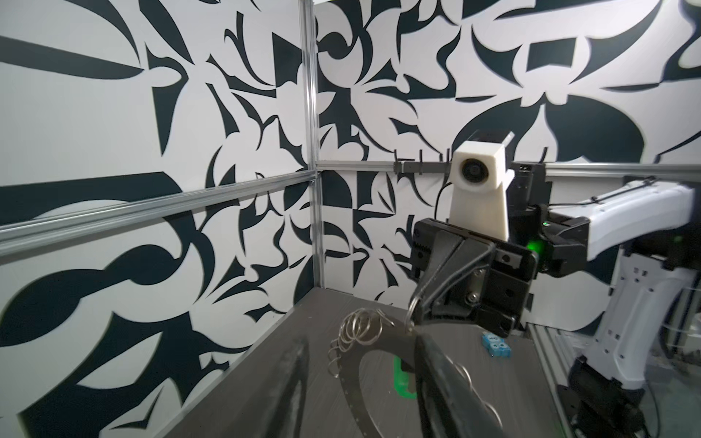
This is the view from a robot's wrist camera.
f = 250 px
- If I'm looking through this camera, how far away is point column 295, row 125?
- 0.820 meters.
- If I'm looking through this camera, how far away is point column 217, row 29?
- 0.534 meters.
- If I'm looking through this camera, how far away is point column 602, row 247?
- 0.302 meters.
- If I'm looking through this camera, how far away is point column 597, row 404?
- 0.406 meters.
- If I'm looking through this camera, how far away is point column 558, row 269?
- 0.265 meters.
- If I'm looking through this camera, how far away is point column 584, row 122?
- 0.608 meters.
